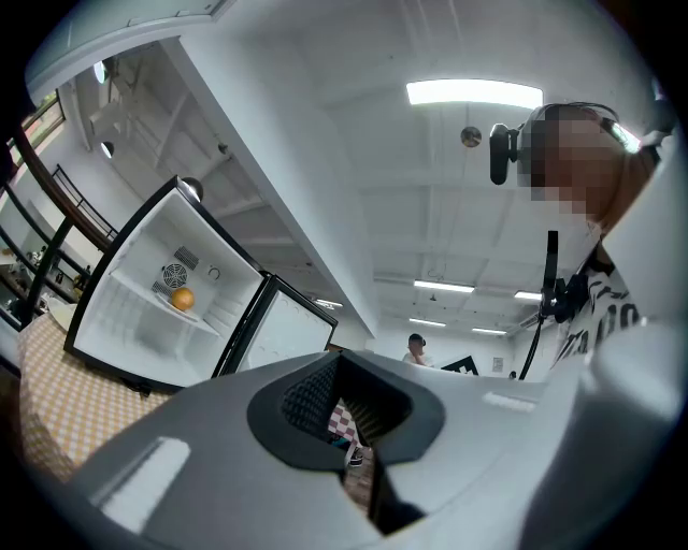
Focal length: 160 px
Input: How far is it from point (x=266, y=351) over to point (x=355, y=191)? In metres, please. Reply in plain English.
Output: In the real scene, point (x=266, y=351) and point (x=355, y=191) are separated by 3.05 m, point to point.
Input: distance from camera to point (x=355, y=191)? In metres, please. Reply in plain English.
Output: Measured from the camera, point (x=355, y=191) is 2.87 m away.
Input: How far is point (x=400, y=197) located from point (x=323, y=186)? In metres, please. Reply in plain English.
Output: As the crow flies, point (x=400, y=197) to point (x=323, y=186) is 1.45 m.
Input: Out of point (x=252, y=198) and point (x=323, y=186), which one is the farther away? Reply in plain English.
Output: As for point (x=252, y=198) and point (x=323, y=186), the farther away is point (x=252, y=198).
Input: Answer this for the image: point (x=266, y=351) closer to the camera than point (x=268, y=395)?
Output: no
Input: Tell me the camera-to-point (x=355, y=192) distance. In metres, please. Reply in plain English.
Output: Seen from the camera, point (x=355, y=192) lies at a depth of 2.89 m.
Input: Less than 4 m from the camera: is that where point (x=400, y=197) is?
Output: yes
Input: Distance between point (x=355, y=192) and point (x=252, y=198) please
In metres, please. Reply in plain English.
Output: Point (x=355, y=192) and point (x=252, y=198) sit about 2.53 m from each other.
